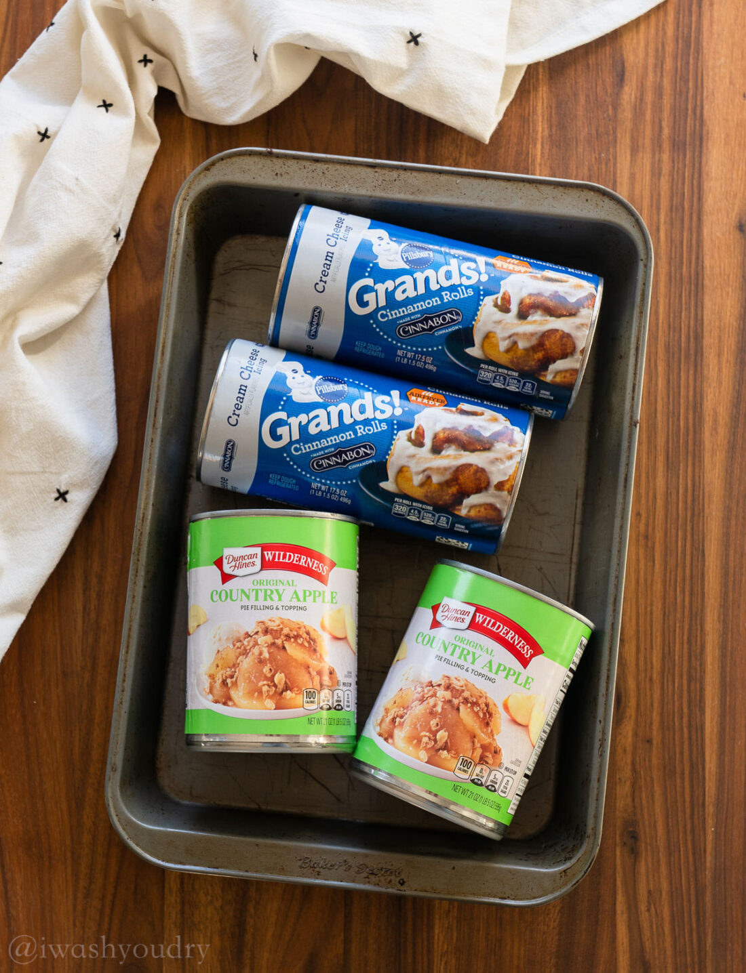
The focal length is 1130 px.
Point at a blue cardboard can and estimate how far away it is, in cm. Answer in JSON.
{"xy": [435, 309], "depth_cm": 57.9}
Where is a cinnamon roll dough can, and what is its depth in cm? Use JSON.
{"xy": [364, 446], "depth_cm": 56.8}
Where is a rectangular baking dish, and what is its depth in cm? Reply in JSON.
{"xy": [393, 569], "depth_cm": 62.0}
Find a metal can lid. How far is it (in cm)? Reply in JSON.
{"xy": [270, 513], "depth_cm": 54.8}
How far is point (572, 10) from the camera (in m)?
0.640
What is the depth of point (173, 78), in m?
0.632
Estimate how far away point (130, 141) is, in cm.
62.6
